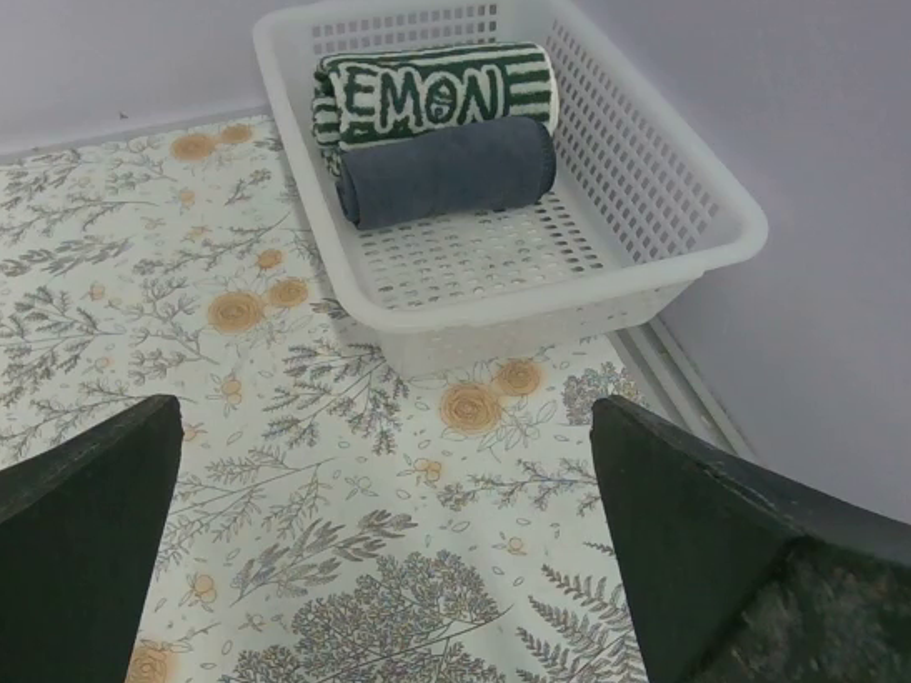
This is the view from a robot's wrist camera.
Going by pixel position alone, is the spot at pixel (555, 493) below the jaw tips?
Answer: Yes.
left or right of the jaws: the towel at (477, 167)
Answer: Right, as far as I can tell.
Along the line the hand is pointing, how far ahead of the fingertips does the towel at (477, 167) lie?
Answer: 0.350 m from the fingertips.
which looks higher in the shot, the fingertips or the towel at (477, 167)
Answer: In the shot, the towel at (477, 167) appears higher than the fingertips.
